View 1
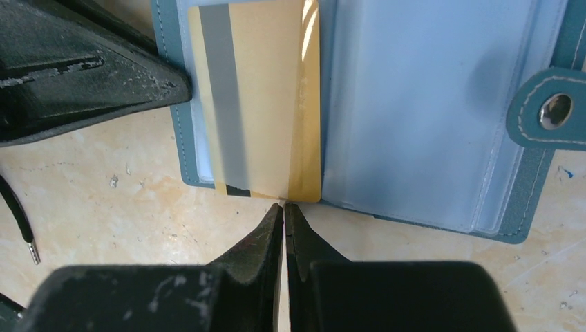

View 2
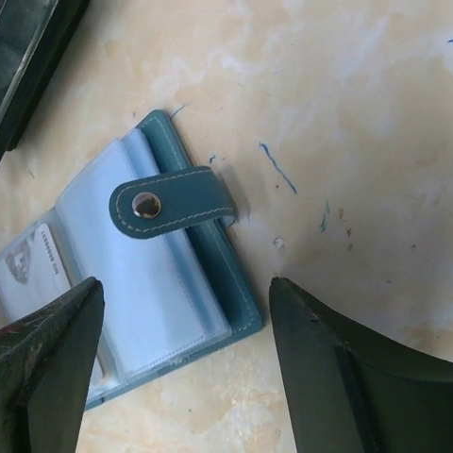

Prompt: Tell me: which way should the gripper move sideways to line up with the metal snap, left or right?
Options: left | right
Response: left

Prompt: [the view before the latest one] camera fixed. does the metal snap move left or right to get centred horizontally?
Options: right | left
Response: left

